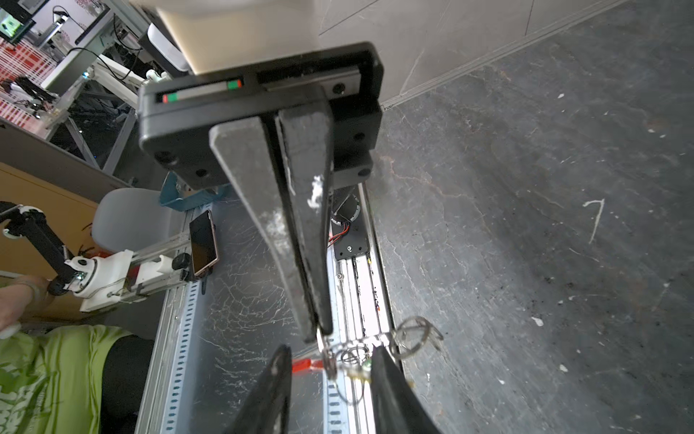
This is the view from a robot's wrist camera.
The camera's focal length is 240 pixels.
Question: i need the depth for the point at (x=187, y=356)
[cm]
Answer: 55 cm or so.

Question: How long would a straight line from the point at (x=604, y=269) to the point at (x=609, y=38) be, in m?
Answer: Close to 0.42 m.

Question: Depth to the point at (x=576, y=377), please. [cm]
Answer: The camera is 29 cm from the point at (x=576, y=377).

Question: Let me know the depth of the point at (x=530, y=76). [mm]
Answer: Looks like 481 mm.

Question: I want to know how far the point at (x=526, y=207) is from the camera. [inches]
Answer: The depth is 15 in.

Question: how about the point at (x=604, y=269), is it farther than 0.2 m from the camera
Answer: Yes.

